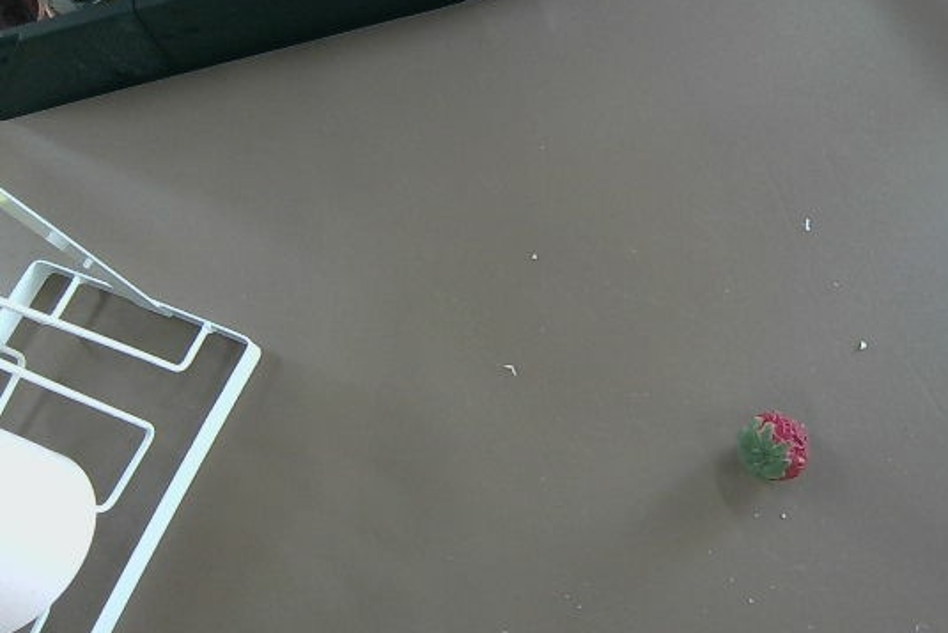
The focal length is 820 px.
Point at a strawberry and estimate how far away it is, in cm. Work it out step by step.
Position in the image: (773, 440)
Edges: (739, 445), (807, 445)
Span in the image = 807 - 739 = 68 px
True span: about 3.0 cm
Distance from the camera = focal length * true span / span in the image = 820 * 3.0 / 68 = 36.2 cm
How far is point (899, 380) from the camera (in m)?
0.41
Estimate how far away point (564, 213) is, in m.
0.45
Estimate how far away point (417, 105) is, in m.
0.47
